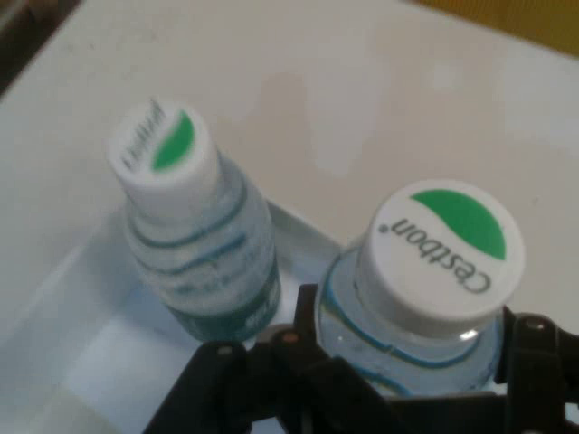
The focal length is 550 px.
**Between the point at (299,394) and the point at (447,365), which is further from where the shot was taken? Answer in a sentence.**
Comparing how far the point at (447,365) and the point at (299,394) are from the camera, the farther is the point at (447,365).

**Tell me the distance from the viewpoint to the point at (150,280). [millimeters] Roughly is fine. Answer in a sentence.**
Seen from the camera, the point at (150,280) lies at a depth of 226 millimetres.

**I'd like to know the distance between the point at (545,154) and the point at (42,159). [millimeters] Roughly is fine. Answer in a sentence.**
The estimated distance from the point at (42,159) to the point at (545,154) is 363 millimetres.

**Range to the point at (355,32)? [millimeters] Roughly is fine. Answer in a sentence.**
The point at (355,32) appears at a camera distance of 446 millimetres.

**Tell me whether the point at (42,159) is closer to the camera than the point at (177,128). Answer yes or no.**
no

